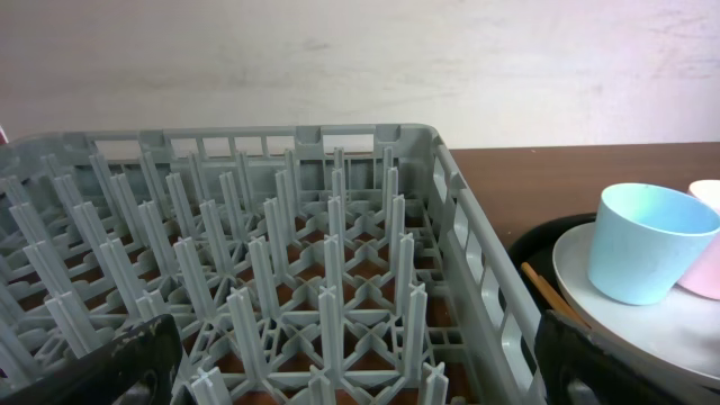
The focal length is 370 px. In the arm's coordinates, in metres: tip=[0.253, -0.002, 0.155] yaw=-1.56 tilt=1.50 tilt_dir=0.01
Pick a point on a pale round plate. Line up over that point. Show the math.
Pale round plate: pixel (666, 331)
Going straight down, the gripper lands: below the picture
Gap right in the picture ≈ 0.244 m
Gap up in the picture ≈ 0.134 m
Picture right, in the arm's axes = (cos(yaw), sin(yaw)) = (cos(-1.56), sin(-1.56)) = (0.011, -1.000)
Picture up, in the arm's axes = (-sin(yaw), cos(yaw)) = (1.000, 0.011)
Move = gap right × picture right + gap up × picture up = 0.244 × (0.011, -1.000) + 0.134 × (1.000, 0.011) = (0.137, -0.243) m
Target = tip + move = (0.253, -0.002) + (0.137, -0.243) = (0.390, -0.245) m
Length of the move = √(0.137² + (-0.243)²) = 0.279 m
Lined up before moving (within 0.02 m)? 0.279 ≥ 0.02, so no
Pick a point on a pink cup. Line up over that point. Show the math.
Pink cup: pixel (701, 279)
Going straight down, the gripper lands: below the picture
Gap right in the picture ≈ 0.293 m
Gap up in the picture ≈ 0.172 m
Picture right, in the arm's axes = (cos(yaw), sin(yaw)) = (cos(-1.56), sin(-1.56)) = (0.011, -1.000)
Picture up, in the arm's axes = (-sin(yaw), cos(yaw)) = (1.000, 0.011)
Move = gap right × picture right + gap up × picture up = 0.293 × (0.011, -1.000) + 0.172 × (1.000, 0.011) = (0.175, -0.291) m
Target = tip + move = (0.253, -0.002) + (0.175, -0.291) = (0.428, -0.293) m
Length of the move = √(0.175² + (-0.291)²) = 0.340 m
Lined up before moving (within 0.02 m)? 0.340 ≥ 0.02, so no
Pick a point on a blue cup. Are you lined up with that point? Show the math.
Blue cup: pixel (646, 262)
Going straight down, the gripper lands: below the picture
Gap right in the picture ≈ 0.225 m
Gap up in the picture ≈ 0.159 m
Picture right, in the arm's axes = (cos(yaw), sin(yaw)) = (cos(-1.56), sin(-1.56)) = (0.011, -1.000)
Picture up, in the arm's axes = (-sin(yaw), cos(yaw)) = (1.000, 0.011)
Move = gap right × picture right + gap up × picture up = 0.225 × (0.011, -1.000) + 0.159 × (1.000, 0.011) = (0.161, -0.223) m
Target = tip + move = (0.253, -0.002) + (0.161, -0.223) = (0.414, -0.225) m
Length of the move = √(0.161² + (-0.223)²) = 0.275 m
Lined up (within 0.02 m)? 0.275 ≥ 0.02, so no
